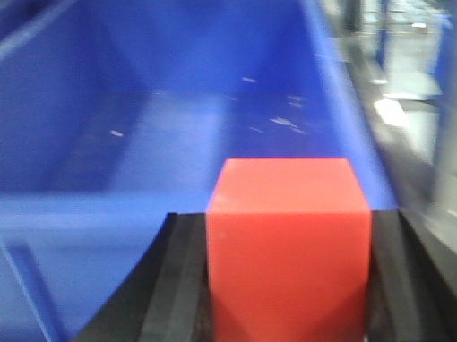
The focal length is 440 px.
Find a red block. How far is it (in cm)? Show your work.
Pixel: (289, 219)
Opposite edges: (208, 253), (369, 253)
Size in pixels = 369 - 208 = 161 px
Actual size: about 3.3 cm
Distance from the camera = focal length * actual size / size in pixels = 440 * 3.3 / 161 = 9.0 cm
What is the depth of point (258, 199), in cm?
9.3
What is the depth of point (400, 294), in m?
0.083
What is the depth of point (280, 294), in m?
0.094
